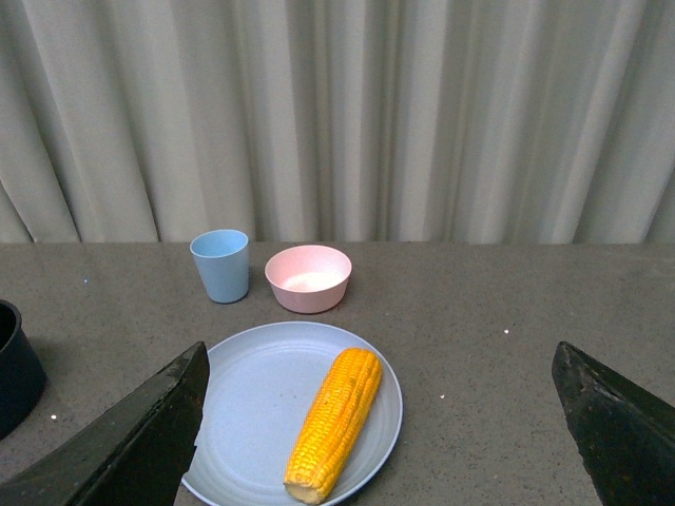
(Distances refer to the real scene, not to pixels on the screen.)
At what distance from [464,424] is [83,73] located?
2.178 ft

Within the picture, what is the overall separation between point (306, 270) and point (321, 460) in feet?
1.11

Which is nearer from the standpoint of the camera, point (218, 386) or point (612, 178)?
point (218, 386)

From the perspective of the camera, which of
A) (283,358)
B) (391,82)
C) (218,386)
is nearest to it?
(218,386)

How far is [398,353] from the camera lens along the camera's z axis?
49.4 centimetres

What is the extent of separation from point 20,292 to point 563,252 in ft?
2.79

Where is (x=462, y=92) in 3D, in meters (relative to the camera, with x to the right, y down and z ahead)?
(0.191, -0.256, 0.645)

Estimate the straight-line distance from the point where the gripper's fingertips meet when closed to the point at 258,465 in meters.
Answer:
0.32

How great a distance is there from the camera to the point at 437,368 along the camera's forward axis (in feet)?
1.55

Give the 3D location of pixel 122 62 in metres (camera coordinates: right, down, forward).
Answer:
(-0.315, -0.286, 0.608)

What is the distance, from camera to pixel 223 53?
595 millimetres

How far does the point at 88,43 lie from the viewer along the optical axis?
0.57 m

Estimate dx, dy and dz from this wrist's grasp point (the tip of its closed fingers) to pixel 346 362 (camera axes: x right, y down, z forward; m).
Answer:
(0.000, 0.080, 0.314)

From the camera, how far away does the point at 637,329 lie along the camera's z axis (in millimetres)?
527

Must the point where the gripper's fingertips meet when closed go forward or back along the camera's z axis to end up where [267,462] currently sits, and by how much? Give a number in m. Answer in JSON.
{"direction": "forward", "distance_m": 0.271}

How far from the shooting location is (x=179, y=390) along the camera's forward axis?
0.271 feet

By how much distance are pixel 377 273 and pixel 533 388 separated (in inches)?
10.92

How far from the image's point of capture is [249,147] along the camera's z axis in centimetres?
68.7

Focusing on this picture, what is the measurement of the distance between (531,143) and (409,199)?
213 millimetres

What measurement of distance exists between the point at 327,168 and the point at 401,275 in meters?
0.23

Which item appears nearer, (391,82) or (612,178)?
(391,82)

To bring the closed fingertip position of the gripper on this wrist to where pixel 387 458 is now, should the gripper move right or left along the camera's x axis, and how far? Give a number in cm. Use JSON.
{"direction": "right", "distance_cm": 3.7}

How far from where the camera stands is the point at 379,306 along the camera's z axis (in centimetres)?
57.4

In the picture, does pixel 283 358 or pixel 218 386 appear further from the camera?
pixel 283 358

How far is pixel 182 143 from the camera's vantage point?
0.64 metres

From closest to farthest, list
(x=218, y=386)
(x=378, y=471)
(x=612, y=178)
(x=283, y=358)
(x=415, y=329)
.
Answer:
1. (x=378, y=471)
2. (x=218, y=386)
3. (x=283, y=358)
4. (x=415, y=329)
5. (x=612, y=178)

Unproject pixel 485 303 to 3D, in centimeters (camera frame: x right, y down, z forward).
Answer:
(20.3, 6.2, 57.9)
